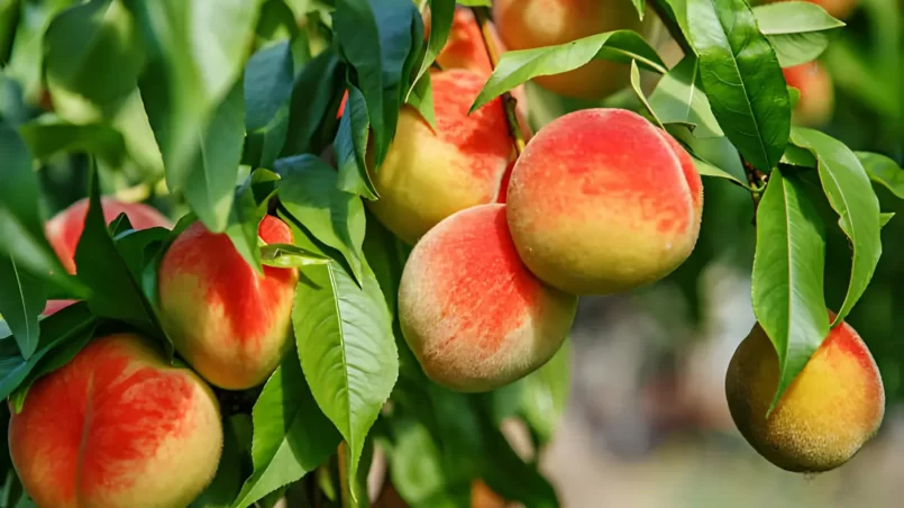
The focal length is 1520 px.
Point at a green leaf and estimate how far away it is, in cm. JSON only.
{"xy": [788, 274], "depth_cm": 56.2}
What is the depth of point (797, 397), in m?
0.59
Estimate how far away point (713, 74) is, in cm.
57.5
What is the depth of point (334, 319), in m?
0.58
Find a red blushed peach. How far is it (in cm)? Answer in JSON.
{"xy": [604, 203], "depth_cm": 56.1}
